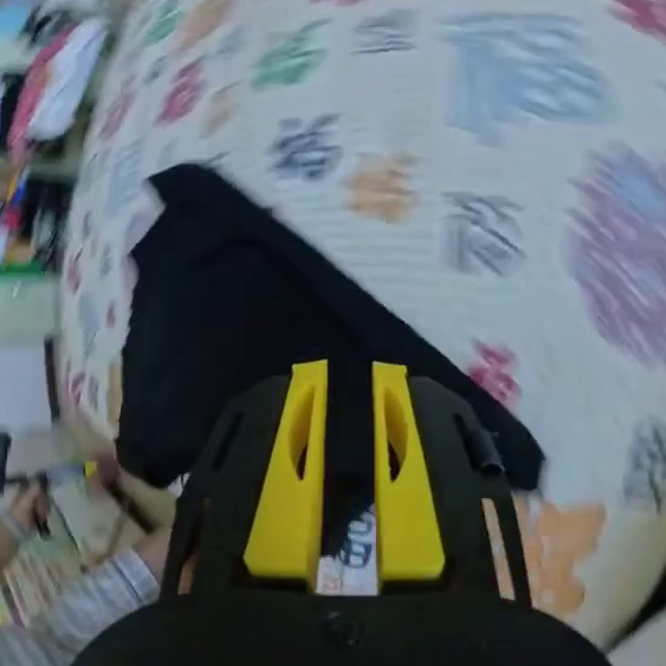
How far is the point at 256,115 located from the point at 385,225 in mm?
227

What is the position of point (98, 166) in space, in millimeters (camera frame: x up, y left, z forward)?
(399, 541, 622)

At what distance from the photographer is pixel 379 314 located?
0.281m

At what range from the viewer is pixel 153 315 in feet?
1.518

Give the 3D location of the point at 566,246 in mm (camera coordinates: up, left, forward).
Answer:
(68, -169, 205)

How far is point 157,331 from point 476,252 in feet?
1.399

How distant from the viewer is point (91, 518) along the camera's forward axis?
1427 mm

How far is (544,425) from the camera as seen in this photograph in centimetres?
21.6

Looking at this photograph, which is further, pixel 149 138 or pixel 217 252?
pixel 149 138

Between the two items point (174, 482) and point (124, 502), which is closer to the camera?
point (174, 482)

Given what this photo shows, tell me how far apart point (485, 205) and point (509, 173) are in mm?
33

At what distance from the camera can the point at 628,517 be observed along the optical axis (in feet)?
0.574

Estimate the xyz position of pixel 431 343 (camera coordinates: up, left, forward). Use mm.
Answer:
(-8, -79, 261)

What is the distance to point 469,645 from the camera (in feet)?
0.115

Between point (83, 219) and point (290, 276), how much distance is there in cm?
69.9

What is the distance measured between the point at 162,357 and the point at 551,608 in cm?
56.1

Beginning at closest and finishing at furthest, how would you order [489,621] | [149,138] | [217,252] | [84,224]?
[489,621]
[217,252]
[149,138]
[84,224]

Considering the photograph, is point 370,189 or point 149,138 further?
point 149,138

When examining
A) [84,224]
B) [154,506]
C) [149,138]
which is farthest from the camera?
[154,506]

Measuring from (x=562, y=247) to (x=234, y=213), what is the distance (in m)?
0.329

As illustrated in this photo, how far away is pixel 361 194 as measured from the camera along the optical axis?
0.943ft

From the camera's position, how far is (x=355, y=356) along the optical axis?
0.291 meters

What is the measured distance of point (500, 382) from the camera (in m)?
0.234
